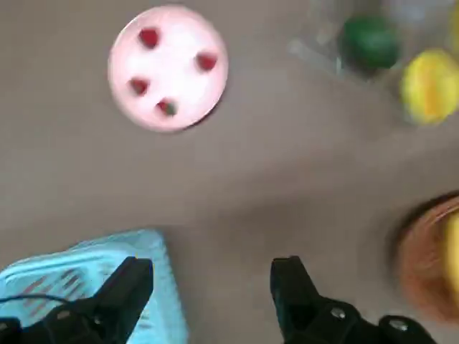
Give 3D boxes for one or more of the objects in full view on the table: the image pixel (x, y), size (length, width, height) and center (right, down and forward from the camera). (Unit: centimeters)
pink plate: [168, 67], [20.4, 19.5, 2.2], [-10.7, -17.6, 48.3] cm

